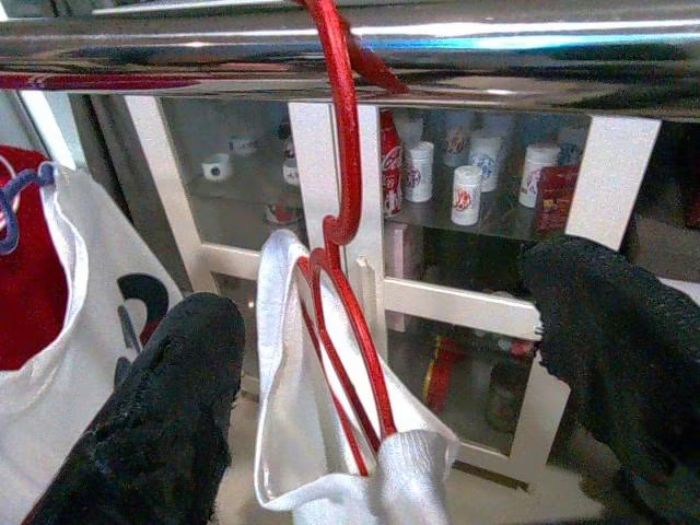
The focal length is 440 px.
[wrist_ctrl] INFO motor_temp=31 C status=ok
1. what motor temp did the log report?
31 C
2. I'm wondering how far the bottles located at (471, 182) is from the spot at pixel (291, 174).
0.288 m
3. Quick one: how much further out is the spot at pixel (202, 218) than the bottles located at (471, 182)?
0.186 m
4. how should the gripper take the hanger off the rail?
Grip it near the neck, lift until the hook clears the rail, then pull it away without snagging the fabric.
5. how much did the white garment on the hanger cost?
I can't tell its price from a photo.
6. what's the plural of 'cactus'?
Cacti or cactuses
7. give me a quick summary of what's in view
A white garment hangs on a red hanger from a shiny metal rail between two black gripper fingers, with another garment to the left and a glass-fronted cabinet of white containers behind.
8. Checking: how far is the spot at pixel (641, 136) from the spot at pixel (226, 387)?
0.508 m
